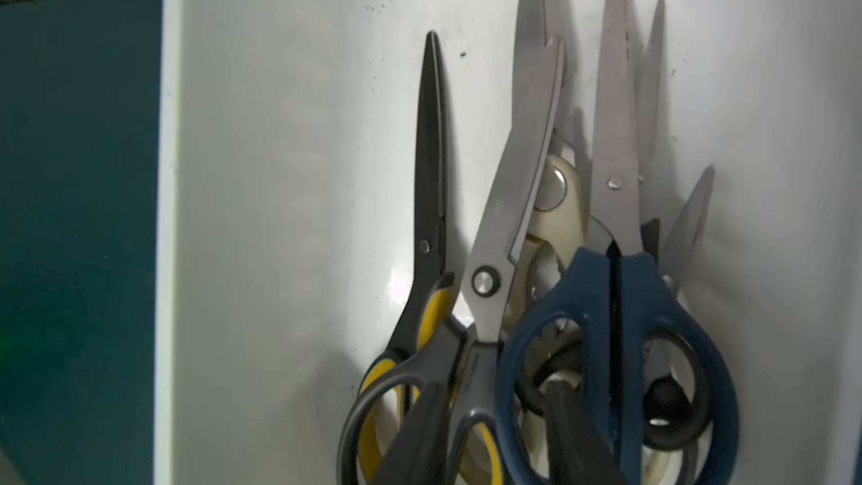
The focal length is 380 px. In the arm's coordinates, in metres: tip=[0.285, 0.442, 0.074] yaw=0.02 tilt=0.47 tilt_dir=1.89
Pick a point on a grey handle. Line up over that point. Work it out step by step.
Grey handle: pixel (476, 413)
Spot straight below the gripper: (490, 368)
Gap right in the picture ≈ -0.003 m
Gap up in the picture ≈ -0.012 m
Picture right, in the arm's axes = (cos(yaw), sin(yaw)) = (cos(0.02), sin(0.02)) = (1.000, 0.020)
Picture up, in the arm's axes = (-sin(yaw), cos(yaw)) = (-0.020, 1.000)
Move = gap right * picture right + gap up * picture up = -0.003 * (1.000, 0.020) + (-0.012) * (-0.020, 1.000) = (-0.003, -0.012) m
Goal = tip + move = (0.285, 0.442) + (-0.003, -0.012) = (0.282, 0.430) m
Distance to move = sqrt((-0.003)^2 + (-0.012)^2) = 0.012 m
Lined up to begin with (within 0.02 m)? 0.012 < 0.02, so yes
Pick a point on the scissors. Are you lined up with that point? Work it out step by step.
Scissors: pixel (519, 145)
Spot straight below the gripper: (490, 368)
Gap right in the picture ≈ 0.008 m
Gap up in the picture ≈ 0.069 m
Picture right, in the arm's axes = (cos(yaw), sin(yaw)) = (cos(0.02), sin(0.02)) = (1.000, 0.020)
Picture up, in the arm's axes = (-sin(yaw), cos(yaw)) = (-0.020, 1.000)
Move = gap right * picture right + gap up * picture up = 0.008 * (1.000, 0.020) + 0.069 * (-0.020, 1.000) = (0.007, 0.069) m
Goal = tip + move = (0.285, 0.442) + (0.007, 0.069) = (0.292, 0.511) m
Distance to move = sqrt(0.007^2 + 0.069^2) = 0.069 m
Lined up (within 0.02 m)? 0.069 >= 0.02, so no
